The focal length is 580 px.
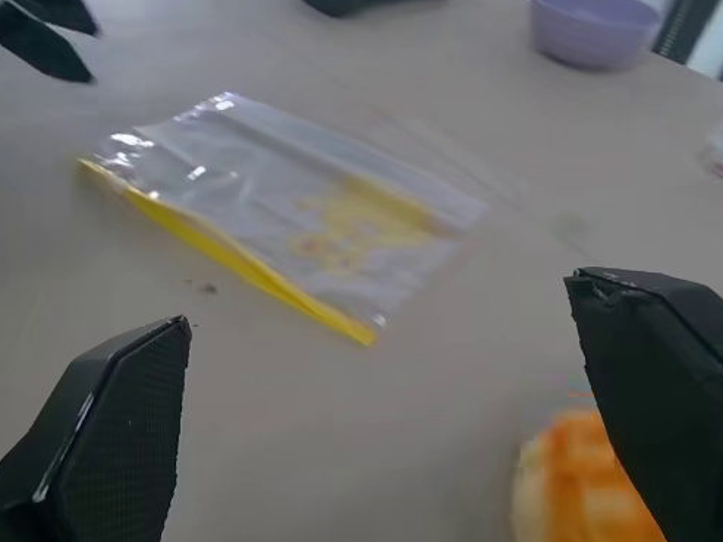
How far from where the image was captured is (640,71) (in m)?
0.597

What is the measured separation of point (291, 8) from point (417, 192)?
0.987ft

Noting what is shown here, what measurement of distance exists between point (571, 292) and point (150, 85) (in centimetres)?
35.9

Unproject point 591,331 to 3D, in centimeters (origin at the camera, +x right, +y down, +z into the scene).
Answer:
(3.6, 1.0, 9.4)

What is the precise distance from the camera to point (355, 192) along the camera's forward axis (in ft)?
1.131

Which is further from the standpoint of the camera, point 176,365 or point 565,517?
point 565,517

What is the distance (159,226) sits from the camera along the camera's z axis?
289mm

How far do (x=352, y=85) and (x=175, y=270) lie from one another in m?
0.240

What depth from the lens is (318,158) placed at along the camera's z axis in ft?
1.193

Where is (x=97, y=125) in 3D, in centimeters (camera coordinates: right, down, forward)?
(-15.8, -8.8, 33.6)

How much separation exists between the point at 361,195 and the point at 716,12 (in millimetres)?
710

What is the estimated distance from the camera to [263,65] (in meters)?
0.446

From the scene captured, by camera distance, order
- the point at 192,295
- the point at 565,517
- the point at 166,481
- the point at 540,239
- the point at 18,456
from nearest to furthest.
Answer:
the point at 18,456, the point at 166,481, the point at 565,517, the point at 192,295, the point at 540,239

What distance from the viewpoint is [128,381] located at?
0.249 ft

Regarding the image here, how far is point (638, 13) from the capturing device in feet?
1.954

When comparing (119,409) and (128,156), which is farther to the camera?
(128,156)

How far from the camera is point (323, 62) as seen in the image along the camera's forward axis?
46.8 centimetres

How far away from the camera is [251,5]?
1.762 feet

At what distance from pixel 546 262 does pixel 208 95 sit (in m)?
0.247

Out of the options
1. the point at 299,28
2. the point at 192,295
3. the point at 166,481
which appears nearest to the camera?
the point at 166,481

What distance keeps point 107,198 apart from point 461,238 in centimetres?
19.3

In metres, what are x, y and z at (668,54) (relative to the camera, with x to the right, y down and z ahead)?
(0.420, -0.297, 0.808)

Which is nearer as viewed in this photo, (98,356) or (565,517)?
(98,356)
